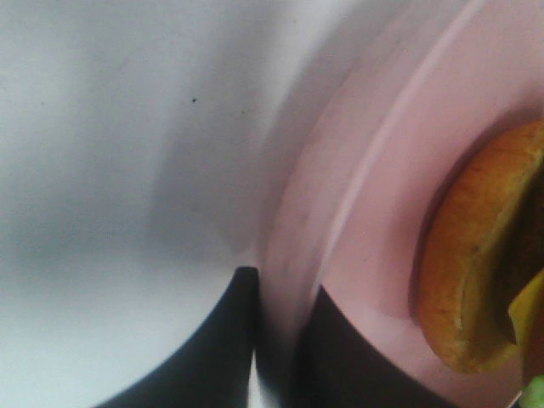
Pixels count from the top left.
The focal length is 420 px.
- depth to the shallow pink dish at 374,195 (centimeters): 13.1
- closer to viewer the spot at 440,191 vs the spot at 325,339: spot at 325,339
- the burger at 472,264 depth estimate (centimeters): 14.0
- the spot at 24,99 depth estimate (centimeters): 9.1
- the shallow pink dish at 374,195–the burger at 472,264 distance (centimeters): 4.1
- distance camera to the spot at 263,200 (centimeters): 12.8
